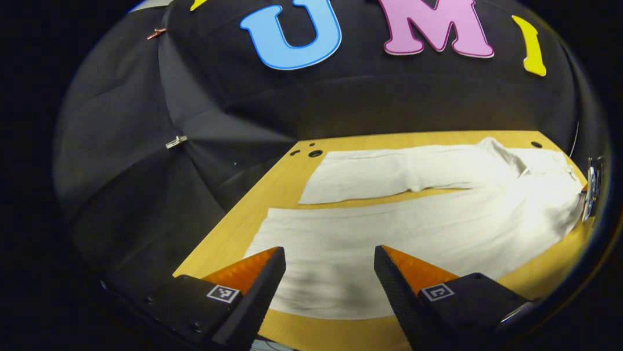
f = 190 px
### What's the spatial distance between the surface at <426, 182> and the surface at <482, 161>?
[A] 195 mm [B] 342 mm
[A]

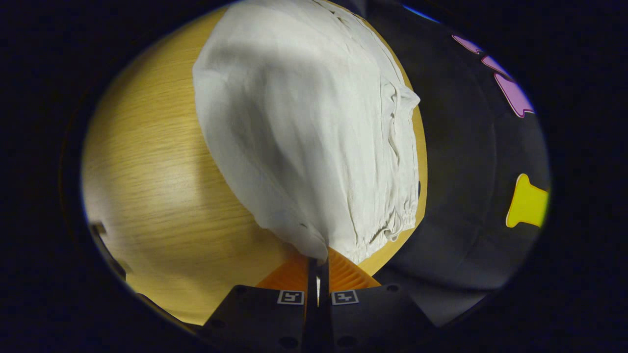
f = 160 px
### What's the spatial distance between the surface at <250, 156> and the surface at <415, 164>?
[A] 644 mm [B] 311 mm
[B]

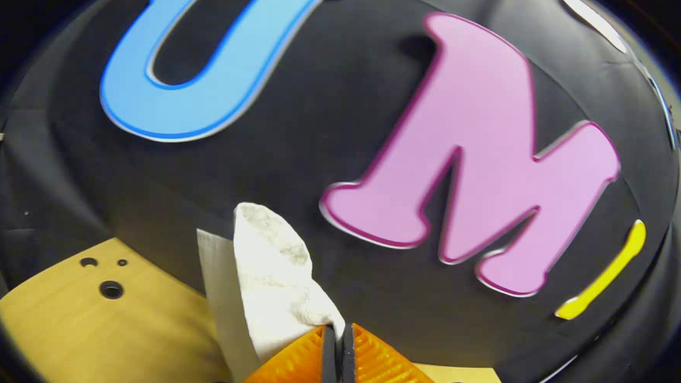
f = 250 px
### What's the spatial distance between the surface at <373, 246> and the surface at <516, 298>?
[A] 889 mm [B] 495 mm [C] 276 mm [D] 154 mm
[C]

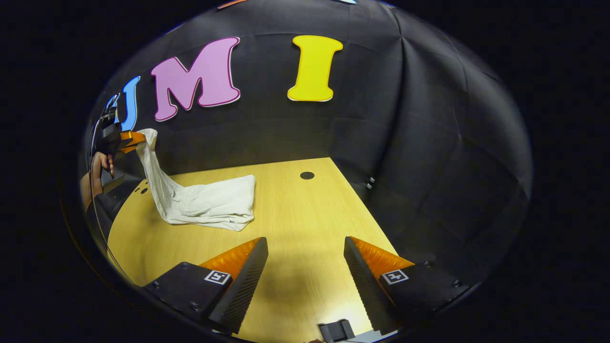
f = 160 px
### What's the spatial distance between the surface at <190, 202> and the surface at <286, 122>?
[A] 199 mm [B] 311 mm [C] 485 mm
[C]

